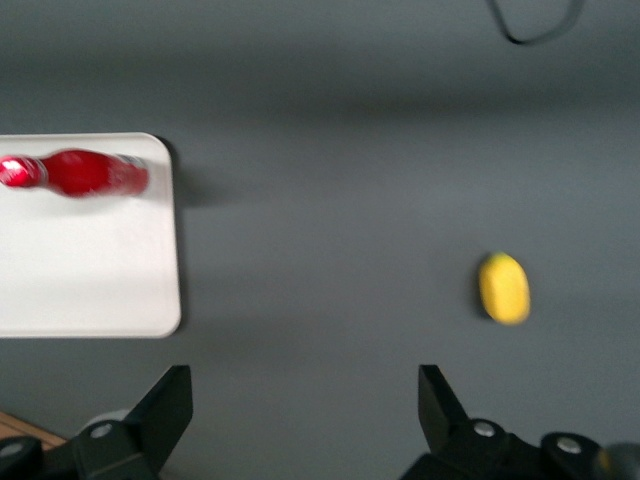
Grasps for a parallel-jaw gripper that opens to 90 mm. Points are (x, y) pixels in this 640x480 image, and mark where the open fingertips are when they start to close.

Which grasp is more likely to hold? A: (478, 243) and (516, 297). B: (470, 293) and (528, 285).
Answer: B

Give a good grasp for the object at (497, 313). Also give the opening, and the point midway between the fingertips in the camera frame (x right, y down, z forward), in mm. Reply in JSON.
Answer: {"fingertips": [[470, 288], [528, 285]], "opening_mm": 76, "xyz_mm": [228, 60, 500]}

